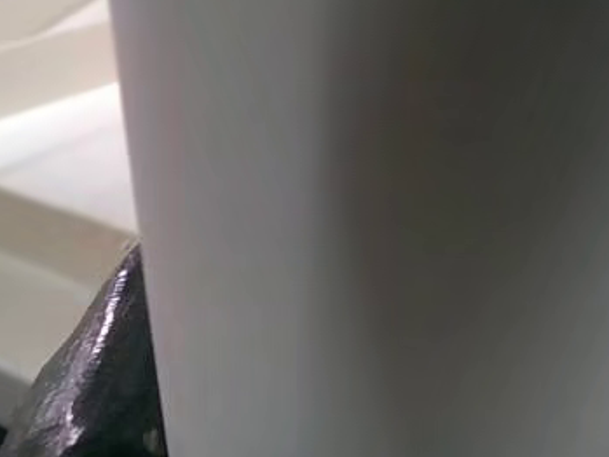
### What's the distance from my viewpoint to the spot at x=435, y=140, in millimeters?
approximately 45 millimeters

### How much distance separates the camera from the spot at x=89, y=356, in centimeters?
approximately 6.5 centimeters

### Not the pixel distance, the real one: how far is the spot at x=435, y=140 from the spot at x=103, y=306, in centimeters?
approximately 4.1 centimeters

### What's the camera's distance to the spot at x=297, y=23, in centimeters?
approximately 4.4 centimeters

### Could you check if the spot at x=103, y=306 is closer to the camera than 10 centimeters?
yes

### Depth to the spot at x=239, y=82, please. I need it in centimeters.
approximately 4.7 centimeters

